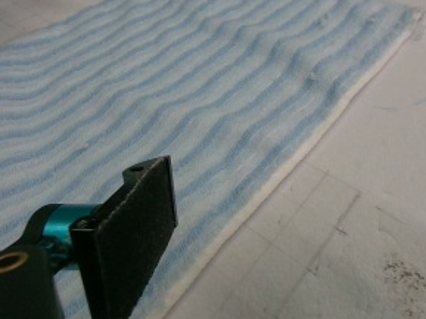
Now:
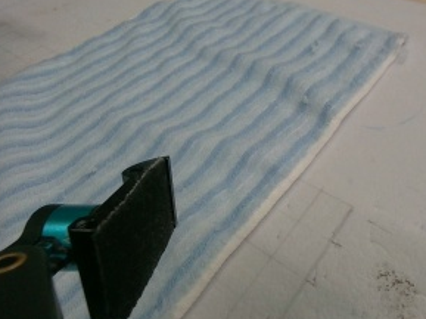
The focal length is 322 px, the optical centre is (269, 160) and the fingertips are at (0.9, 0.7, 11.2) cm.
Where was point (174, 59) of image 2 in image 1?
[174, 31]
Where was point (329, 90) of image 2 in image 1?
[338, 67]
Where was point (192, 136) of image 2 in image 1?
[190, 112]
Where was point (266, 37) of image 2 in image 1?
[272, 9]
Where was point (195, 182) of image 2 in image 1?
[192, 161]
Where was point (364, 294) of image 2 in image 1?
[370, 286]
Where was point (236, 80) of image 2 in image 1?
[239, 54]
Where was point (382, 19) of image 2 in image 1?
out of view
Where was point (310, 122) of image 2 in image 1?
[317, 100]
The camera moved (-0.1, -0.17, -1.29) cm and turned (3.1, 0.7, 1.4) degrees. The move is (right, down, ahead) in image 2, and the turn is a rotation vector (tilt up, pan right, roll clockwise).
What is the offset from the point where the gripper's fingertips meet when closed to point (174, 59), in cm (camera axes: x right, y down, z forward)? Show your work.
Same point in image 1: (174, 31)
Lens distortion: small
With the camera's turn undone = (174, 31) rotated by (-3.1, -0.7, -1.4) degrees = (169, 53)
Shift in y = 53 - 59 = -6 px, too small to triangulate
Estimated depth ≈ 27.9 cm
Right of the camera = (x - centre x) · depth / focal length = (174 - 269) · 27.9 / 322 = -8.2 cm
Down from the camera = (y - centre y) · depth / focal length = (59 - 160) · 27.9 / 322 = -8.8 cm
From the fingertips = (right, down, depth) - fingertips = (-8.2, -8.8, 27.9) - (0.9, 0.7, 11.2) = (-9.1, -9.5, 16.7) cm
Between the fingers? no
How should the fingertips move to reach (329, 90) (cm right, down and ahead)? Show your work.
Same point in image 1: (338, 67)
Lens distortion: small
With the camera's turn undone = (338, 67) rotated by (-3.1, -0.7, -1.4) degrees = (331, 84)
Shift in y = 84 - 90 = -6 px, too small to triangulate
Estimated depth ≈ 24.0 cm
Right of the camera = (x - centre x) · depth / focal length = (329 - 269) · 24.0 / 322 = 4.5 cm
Down from the camera = (y - centre y) · depth / focal length = (90 - 160) · 24.0 / 322 = -5.2 cm
From the fingertips = (right, down, depth) - fingertips = (4.5, -5.2, 24.0) - (0.9, 0.7, 11.2) = (3.6, -5.9, 12.8) cm
Between the fingers? no
